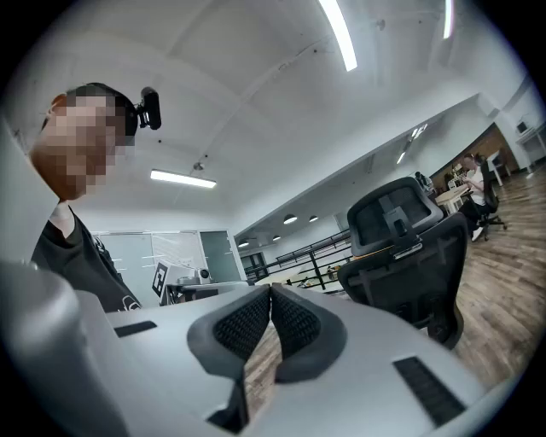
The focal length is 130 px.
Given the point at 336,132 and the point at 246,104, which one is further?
the point at 336,132

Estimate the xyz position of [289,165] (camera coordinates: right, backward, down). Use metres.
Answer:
(0.416, -3.081, -1.351)

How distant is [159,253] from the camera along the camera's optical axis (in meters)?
2.19

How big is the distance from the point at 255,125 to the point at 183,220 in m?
2.87

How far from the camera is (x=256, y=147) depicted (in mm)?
2895

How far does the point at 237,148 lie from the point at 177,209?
7.225 ft

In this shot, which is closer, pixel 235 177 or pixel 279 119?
pixel 279 119

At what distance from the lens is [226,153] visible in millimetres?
2743

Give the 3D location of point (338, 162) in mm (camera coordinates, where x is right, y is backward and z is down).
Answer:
(1343, -2366, -1161)

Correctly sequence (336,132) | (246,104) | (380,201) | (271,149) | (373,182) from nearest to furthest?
(380,201) < (246,104) < (336,132) < (271,149) < (373,182)

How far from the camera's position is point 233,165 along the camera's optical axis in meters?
3.12

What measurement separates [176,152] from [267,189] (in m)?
2.35

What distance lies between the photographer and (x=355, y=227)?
45.1 centimetres

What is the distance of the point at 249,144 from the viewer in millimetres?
2776

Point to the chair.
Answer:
(409,256)

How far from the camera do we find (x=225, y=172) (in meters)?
3.24

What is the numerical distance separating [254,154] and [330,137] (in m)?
1.87

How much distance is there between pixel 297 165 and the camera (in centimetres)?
295.3
